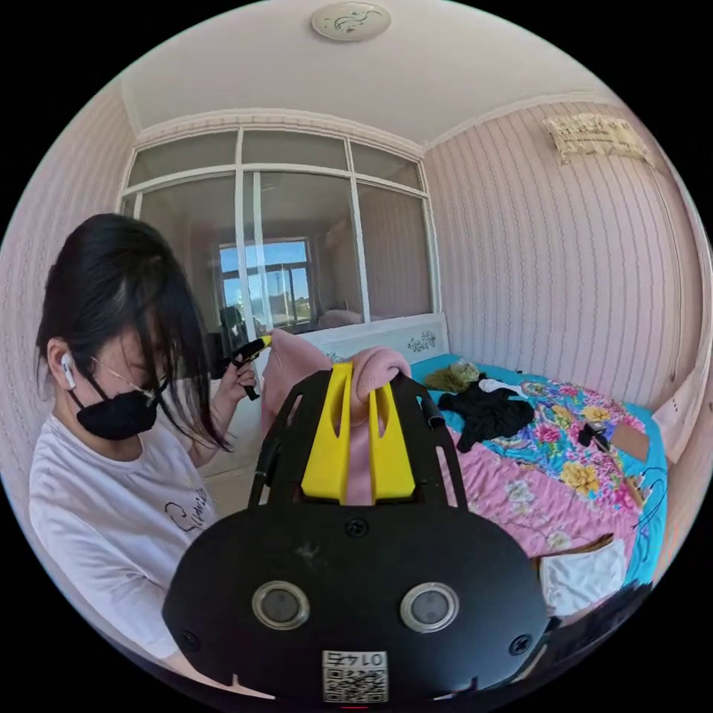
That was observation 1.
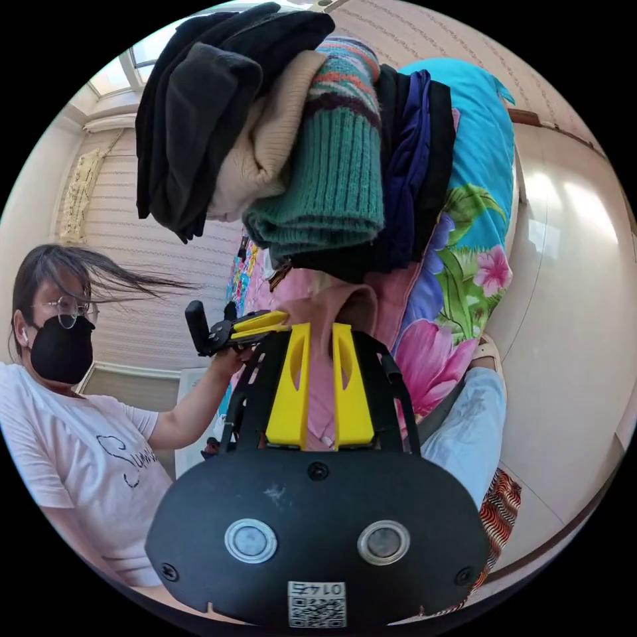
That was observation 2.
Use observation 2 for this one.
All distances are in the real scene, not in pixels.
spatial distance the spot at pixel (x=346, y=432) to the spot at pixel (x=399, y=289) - 0.2 m
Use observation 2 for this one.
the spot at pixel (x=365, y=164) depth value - 0.1 m
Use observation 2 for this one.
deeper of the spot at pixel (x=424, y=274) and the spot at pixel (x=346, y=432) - the spot at pixel (x=424, y=274)
